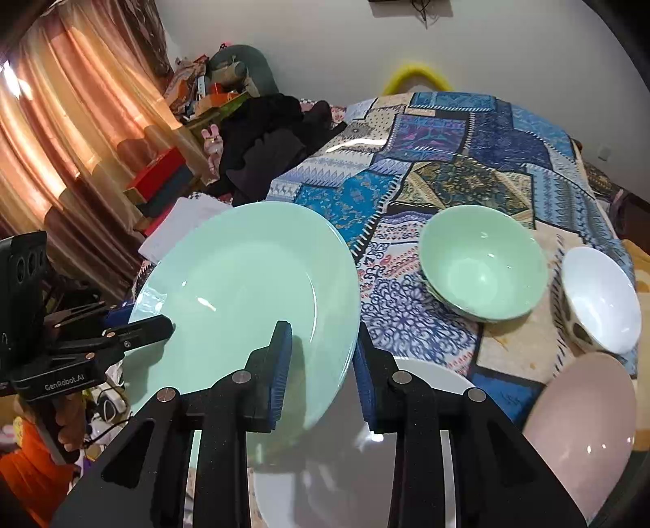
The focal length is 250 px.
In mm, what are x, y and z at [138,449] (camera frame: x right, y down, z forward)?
(-49, 49, 42)

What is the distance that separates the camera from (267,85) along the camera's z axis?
4.062ft

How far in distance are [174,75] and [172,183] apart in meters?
1.211

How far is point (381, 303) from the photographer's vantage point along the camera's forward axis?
265 millimetres

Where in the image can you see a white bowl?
[601,296]

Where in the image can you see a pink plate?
(581, 430)

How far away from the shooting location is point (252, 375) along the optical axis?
0.077 metres

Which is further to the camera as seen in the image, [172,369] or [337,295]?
[172,369]

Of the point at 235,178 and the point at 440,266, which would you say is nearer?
the point at 440,266

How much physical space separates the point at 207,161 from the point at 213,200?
1003mm

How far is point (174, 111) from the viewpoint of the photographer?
1.223m

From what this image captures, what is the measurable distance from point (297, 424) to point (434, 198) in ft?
1.197

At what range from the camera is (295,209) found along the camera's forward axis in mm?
157

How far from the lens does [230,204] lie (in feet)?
2.242

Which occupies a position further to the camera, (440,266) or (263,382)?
(440,266)

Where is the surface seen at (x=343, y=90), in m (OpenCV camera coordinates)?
(0.157, -1.089, 1.236)

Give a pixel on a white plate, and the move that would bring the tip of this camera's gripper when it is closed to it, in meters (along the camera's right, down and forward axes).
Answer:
[430,373], offset (0.088, 0.045, 0.044)

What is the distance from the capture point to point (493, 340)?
0.608 ft

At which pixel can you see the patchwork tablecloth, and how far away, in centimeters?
(447, 162), 37.2 centimeters

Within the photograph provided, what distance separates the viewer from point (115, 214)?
3.849ft

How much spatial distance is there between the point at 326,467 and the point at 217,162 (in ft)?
3.442

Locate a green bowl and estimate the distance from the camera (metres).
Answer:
(483, 264), 0.246 metres
